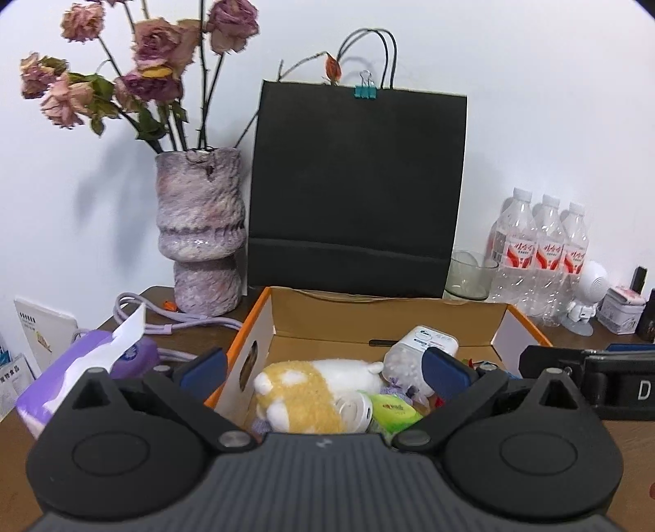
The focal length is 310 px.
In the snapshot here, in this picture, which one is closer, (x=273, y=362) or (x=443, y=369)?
(x=443, y=369)

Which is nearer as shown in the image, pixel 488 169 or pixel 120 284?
pixel 488 169

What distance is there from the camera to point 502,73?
1.150 ft

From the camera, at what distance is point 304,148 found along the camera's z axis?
0.34 metres

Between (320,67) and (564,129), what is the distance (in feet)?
1.40

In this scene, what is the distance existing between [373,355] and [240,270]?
0.24 meters

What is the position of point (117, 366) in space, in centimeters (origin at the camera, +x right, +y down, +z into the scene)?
(-16.9, 7.5, 19.8)

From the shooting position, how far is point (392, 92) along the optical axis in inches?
12.18

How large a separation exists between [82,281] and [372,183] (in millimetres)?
692

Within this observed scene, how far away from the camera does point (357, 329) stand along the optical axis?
0.39 metres

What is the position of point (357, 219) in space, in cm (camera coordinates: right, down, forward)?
(3.8, -6.5, 35.7)

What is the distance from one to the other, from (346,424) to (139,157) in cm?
54.7

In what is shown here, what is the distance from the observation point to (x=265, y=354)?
348 millimetres

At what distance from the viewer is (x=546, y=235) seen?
1.295 feet

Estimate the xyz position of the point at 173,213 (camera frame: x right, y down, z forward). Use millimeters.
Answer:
(-196, -79, 354)

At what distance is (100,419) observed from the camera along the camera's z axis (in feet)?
0.17

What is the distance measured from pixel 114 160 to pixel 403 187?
1.753 feet

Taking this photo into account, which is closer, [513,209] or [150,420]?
[150,420]

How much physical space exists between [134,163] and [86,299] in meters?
0.38

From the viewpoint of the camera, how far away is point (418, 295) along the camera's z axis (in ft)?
1.22

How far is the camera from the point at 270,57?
1.258ft

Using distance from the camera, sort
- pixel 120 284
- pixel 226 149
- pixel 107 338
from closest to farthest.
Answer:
pixel 107 338 < pixel 226 149 < pixel 120 284

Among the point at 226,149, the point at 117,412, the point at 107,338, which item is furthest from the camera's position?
the point at 226,149
